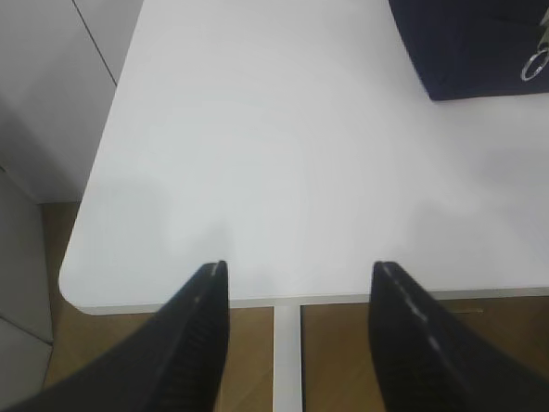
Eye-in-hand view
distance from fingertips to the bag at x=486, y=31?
That's about 28.5 centimetres.

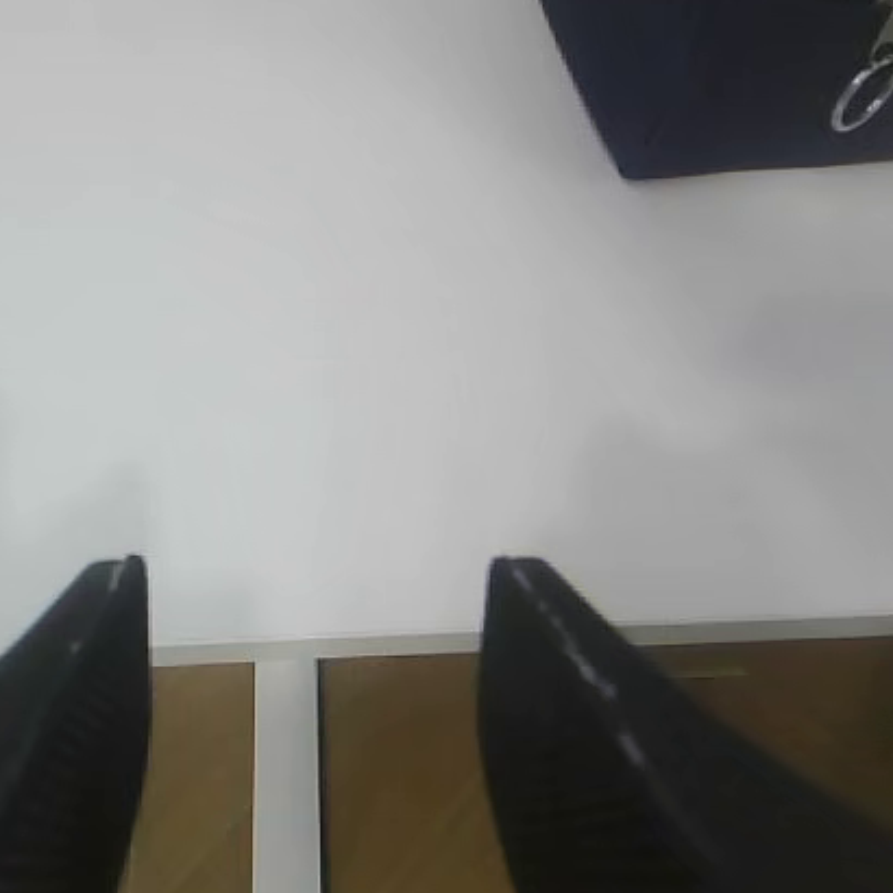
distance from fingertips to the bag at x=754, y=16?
That's about 28.2 centimetres.

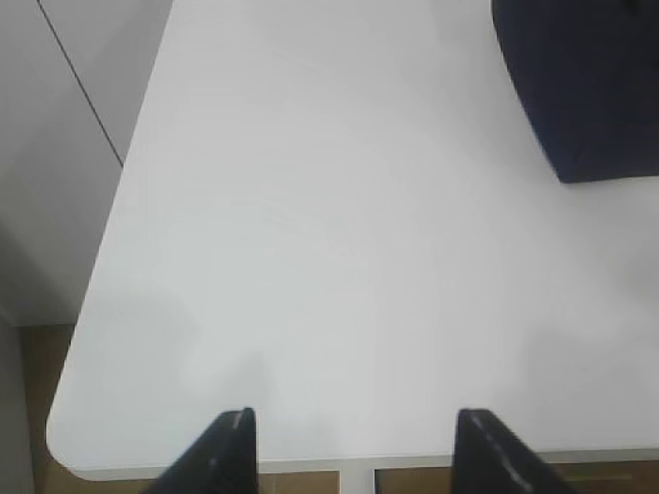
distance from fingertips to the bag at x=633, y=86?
That's about 28.5 centimetres.

